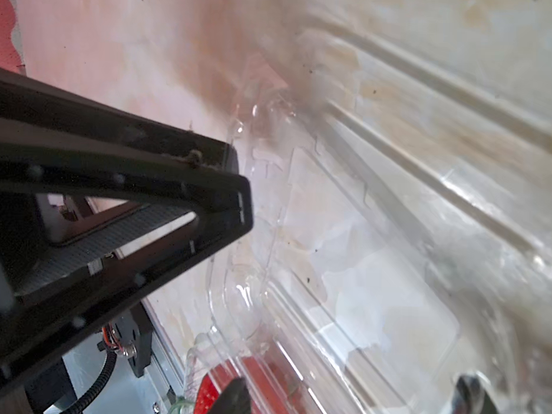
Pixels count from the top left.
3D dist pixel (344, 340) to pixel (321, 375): 2.4 centimeters.
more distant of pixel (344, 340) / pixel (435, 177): Pixel (344, 340).
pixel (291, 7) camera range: 12.1 centimeters.
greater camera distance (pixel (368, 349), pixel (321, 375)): Pixel (321, 375).
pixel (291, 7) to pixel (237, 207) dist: 6.0 centimeters.
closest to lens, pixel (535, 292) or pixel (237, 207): Pixel (535, 292).
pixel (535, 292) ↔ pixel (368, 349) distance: 6.1 centimeters.
